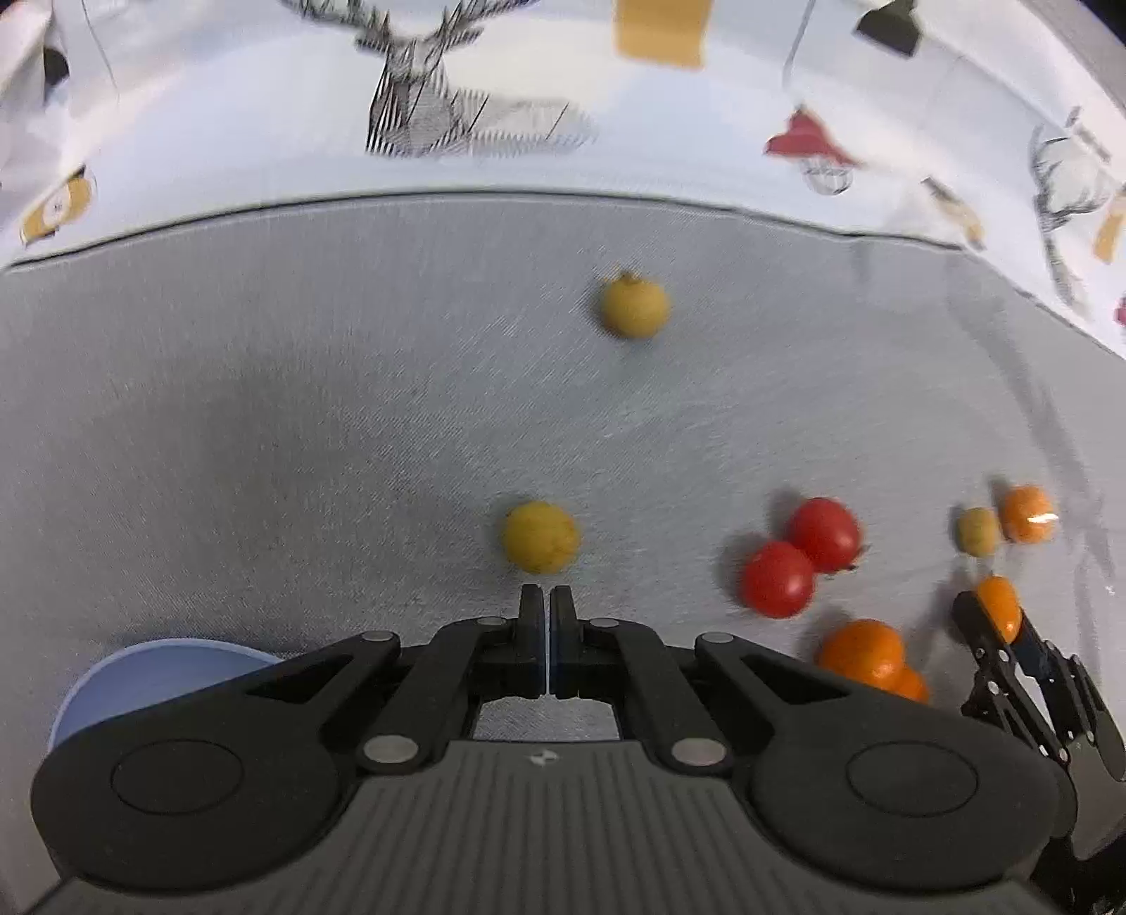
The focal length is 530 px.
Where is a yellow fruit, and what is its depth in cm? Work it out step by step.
Position in the image: (540, 535)
Edge pixels: (500, 529), (579, 547)
Apparent size = √((579 - 500)² + (547 - 529)²) = 81 px
Actual size ≈ 2.8 cm
Depth = focal length · actual size / apparent size = 530 · 2.8 / 81 = 18.3 cm
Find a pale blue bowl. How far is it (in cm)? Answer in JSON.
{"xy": [140, 680], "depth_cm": 12.8}
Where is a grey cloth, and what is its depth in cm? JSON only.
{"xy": [281, 423], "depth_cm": 18.1}
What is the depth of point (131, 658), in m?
0.130
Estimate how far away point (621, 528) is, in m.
0.192
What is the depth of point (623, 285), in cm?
19.9
